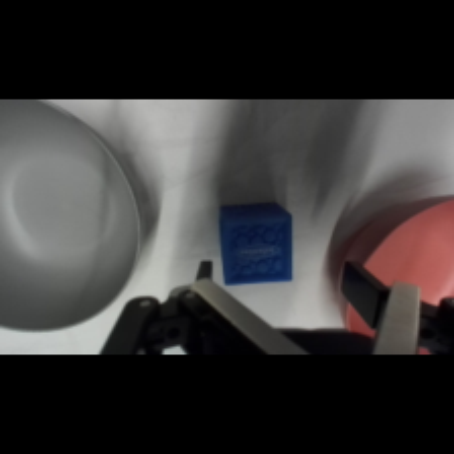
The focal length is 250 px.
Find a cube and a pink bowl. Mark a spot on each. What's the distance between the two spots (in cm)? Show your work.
Cube: pixel (256, 244), depth ≈ 19.1 cm
Pink bowl: pixel (406, 254), depth ≈ 24.6 cm
Difference in the image plane ≈ 15.8 cm
Depth difference = 24.6 − 19.1 = 5.5 cm
Straight-line distance = √(difference in the image plane² + depth difference²) = √(15.8² + 5.5²) = 16.7 cm
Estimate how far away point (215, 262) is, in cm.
24.6
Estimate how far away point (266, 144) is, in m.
0.216
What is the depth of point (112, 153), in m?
0.170
